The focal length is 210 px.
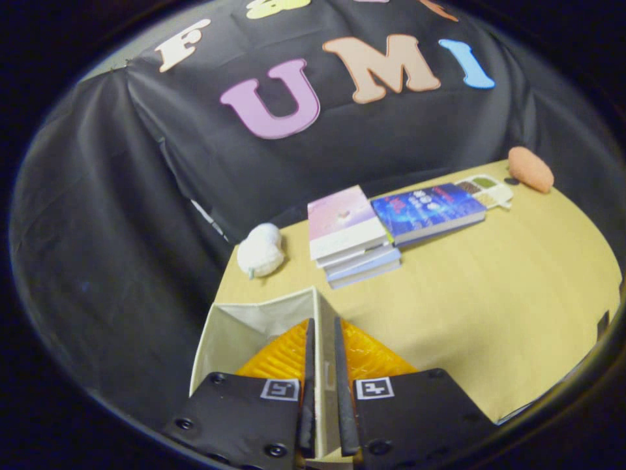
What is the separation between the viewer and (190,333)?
0.564 m

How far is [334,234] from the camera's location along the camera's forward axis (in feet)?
1.541

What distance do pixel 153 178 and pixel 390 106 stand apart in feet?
2.962

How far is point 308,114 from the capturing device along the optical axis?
63.1 cm

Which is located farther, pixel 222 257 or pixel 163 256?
pixel 222 257

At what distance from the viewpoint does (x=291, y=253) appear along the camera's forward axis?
2.074ft

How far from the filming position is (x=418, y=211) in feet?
1.535

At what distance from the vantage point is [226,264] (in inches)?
33.70

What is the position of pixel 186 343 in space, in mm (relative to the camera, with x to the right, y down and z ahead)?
(-430, 401, 533)

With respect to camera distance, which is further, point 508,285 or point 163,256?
point 163,256

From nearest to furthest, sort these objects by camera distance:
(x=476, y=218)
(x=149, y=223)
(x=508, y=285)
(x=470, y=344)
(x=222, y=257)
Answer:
(x=470, y=344) → (x=508, y=285) → (x=476, y=218) → (x=149, y=223) → (x=222, y=257)

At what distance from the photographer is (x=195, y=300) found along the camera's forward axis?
25.90 inches

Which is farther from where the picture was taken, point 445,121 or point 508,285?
point 445,121

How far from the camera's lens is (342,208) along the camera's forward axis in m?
0.546

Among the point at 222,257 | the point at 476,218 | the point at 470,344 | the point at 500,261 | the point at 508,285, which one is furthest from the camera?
the point at 222,257

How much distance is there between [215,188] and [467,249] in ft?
2.926

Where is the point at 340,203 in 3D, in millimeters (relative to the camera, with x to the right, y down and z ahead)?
(74, -99, 573)

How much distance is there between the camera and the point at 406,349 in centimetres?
29.2

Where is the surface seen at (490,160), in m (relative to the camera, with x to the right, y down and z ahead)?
(0.765, -0.390, 0.643)

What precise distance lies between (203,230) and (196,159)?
0.332 metres

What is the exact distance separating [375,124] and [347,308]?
68.1 cm

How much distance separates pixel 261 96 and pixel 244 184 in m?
0.403

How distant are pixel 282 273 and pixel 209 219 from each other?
1.626ft
